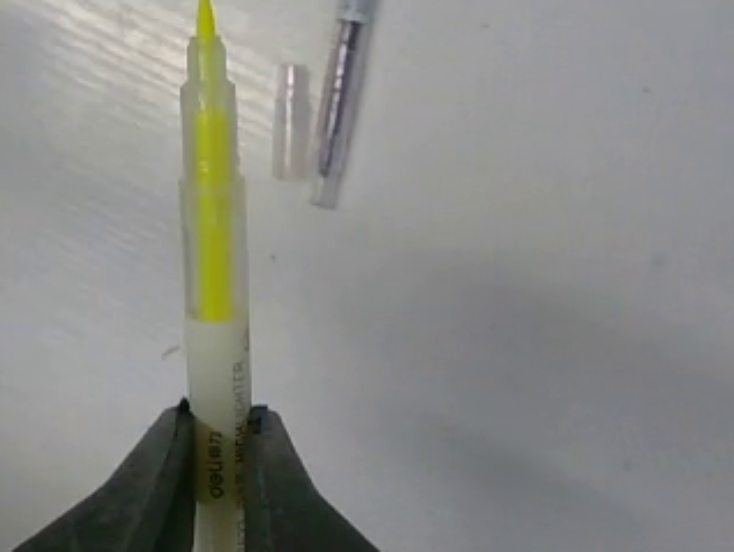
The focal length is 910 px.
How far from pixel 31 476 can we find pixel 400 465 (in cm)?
11.9

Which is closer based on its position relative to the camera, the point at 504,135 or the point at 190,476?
the point at 190,476

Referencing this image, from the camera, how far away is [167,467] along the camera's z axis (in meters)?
0.11

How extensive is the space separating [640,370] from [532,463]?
0.04 m

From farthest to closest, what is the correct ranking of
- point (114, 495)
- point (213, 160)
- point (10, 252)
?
1. point (10, 252)
2. point (213, 160)
3. point (114, 495)

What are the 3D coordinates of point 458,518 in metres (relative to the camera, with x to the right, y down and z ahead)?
(0.028, 0.076, 0.287)

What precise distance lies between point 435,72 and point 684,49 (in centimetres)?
7.2

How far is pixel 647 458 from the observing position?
288 mm

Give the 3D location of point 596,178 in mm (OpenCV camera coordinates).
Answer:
(67, -28, 281)

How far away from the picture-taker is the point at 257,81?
27.4cm

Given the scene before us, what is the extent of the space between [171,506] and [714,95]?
0.764 ft

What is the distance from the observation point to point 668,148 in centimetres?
28.1

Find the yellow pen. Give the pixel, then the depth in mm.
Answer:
[215, 232], 130 mm

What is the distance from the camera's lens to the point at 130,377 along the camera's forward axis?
0.28m

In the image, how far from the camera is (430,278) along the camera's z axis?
28.1 centimetres

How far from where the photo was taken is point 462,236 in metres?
0.28

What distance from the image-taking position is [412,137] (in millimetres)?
277

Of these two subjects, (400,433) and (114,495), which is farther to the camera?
(400,433)
